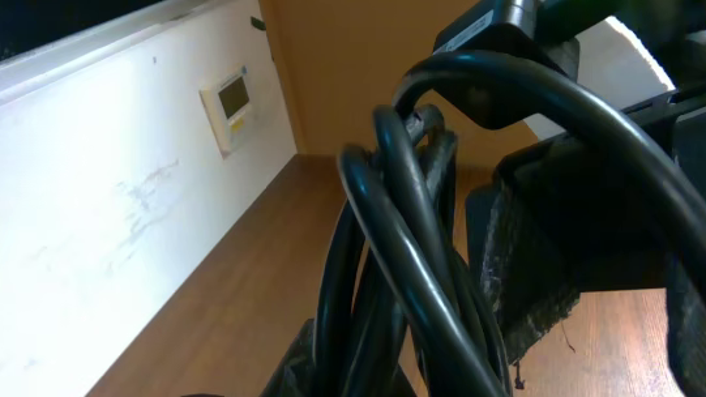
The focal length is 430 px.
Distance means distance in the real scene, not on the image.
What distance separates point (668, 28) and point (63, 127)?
1.914 feet

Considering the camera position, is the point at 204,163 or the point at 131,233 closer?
the point at 131,233

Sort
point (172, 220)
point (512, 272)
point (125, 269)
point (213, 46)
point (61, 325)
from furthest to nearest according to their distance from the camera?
point (213, 46)
point (172, 220)
point (125, 269)
point (61, 325)
point (512, 272)

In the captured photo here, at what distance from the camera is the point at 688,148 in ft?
0.391

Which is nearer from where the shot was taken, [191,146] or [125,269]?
[125,269]

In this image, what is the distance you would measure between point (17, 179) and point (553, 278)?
54.0 centimetres

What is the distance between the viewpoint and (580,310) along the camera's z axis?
1.821ft

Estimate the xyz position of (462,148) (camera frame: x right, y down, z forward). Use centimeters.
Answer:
(22.2, -10.2, 85.9)

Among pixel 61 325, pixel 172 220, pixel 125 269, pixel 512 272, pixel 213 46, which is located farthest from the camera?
pixel 213 46

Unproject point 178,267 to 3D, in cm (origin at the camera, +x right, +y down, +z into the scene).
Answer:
(-28.8, 11.3, 69.6)

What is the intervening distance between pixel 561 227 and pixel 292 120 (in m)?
0.855

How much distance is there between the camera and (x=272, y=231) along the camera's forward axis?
31.00 inches

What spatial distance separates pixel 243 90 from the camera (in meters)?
0.800

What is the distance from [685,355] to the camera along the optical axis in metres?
0.092

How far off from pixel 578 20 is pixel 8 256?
22.45 inches

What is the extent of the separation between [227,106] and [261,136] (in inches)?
5.15

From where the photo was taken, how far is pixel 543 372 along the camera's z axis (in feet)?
1.625

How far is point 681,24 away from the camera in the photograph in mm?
181

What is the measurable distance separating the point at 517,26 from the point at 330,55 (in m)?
0.762

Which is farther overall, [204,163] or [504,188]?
[204,163]

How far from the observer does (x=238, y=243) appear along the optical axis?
774 mm

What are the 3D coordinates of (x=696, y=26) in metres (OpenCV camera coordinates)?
(0.152, -0.076, 0.185)

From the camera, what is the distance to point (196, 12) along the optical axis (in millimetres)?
697
